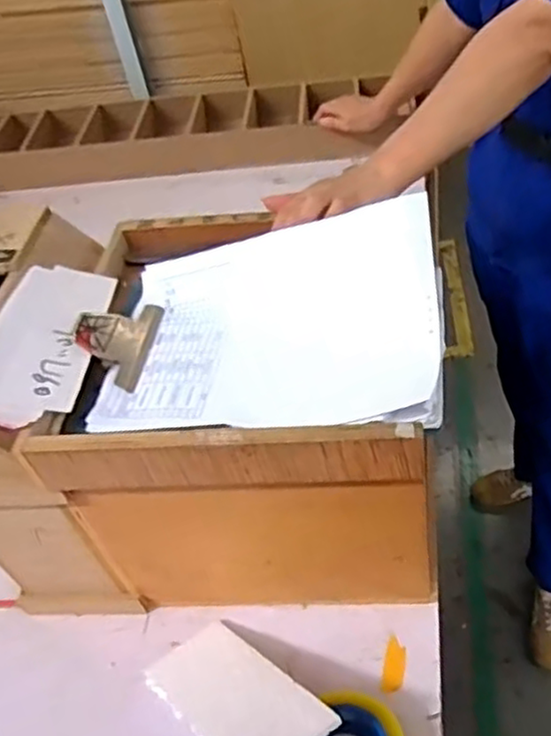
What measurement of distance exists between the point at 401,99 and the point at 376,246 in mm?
803

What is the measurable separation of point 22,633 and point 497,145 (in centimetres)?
92.8

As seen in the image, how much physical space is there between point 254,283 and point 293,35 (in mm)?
1223

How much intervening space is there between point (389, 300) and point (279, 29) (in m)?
1.287

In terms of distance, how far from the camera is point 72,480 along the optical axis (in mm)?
598

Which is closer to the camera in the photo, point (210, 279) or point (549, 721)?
point (210, 279)

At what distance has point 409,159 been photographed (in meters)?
0.744

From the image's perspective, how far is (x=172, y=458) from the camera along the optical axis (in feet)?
1.838

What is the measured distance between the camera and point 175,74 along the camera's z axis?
1827 millimetres

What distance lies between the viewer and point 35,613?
79.3cm

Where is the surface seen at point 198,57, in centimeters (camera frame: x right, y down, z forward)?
(-16.0, -69.0, 179.1)

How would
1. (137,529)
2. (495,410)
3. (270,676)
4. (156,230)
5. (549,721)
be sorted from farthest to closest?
(495,410), (549,721), (156,230), (137,529), (270,676)

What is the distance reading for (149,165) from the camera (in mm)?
1516

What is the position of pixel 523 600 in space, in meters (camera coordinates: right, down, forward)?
(0.577, 0.541, 1.476)

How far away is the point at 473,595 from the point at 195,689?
104.4cm

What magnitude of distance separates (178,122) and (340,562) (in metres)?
1.210

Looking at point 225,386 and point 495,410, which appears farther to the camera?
point 495,410

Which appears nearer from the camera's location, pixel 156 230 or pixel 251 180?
pixel 156 230

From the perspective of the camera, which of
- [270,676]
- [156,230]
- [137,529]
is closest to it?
[270,676]

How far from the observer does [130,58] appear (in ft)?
5.822

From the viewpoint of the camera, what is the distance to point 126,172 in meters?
1.525

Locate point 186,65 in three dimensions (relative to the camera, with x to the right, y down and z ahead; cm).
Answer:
(-19.0, -67.8, 180.8)

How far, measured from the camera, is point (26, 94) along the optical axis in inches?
79.67
